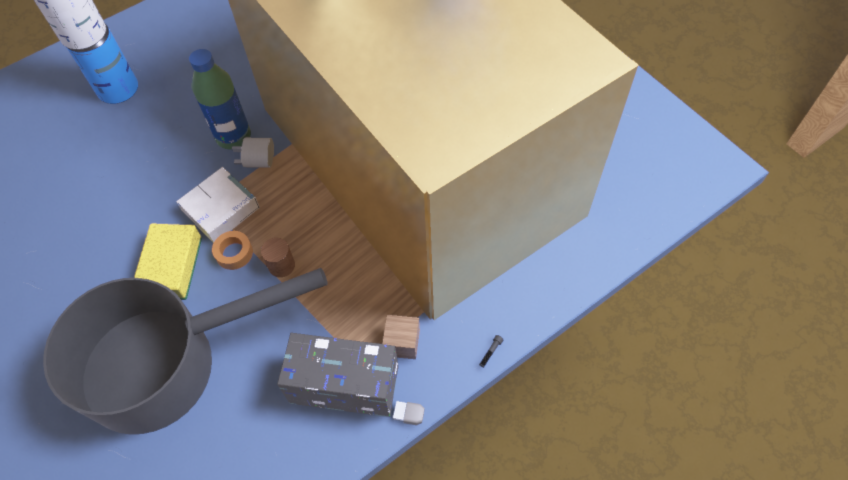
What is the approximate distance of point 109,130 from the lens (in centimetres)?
110.3

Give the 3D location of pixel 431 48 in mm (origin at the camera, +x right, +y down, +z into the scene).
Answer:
(8, -205, 761)

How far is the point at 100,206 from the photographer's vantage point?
103.4cm

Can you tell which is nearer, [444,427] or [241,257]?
[241,257]

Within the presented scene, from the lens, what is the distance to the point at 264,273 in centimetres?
97.3

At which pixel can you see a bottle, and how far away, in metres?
[218,101], 0.987 metres

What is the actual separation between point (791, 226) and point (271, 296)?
1.66 metres

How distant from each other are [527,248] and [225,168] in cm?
46.6

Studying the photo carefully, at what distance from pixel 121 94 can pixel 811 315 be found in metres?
1.71

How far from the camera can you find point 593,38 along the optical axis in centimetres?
76.1

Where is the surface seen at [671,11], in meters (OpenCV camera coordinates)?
(0.836, -0.772, 2.394)

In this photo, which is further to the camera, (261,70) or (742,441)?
(742,441)

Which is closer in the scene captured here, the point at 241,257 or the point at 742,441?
the point at 241,257

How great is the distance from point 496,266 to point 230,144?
44.9 cm

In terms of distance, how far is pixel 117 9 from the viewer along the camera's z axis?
2.47 metres

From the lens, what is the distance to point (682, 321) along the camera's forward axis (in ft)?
6.04

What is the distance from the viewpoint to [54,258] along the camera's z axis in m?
0.99

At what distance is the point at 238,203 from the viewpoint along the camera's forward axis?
0.99 meters
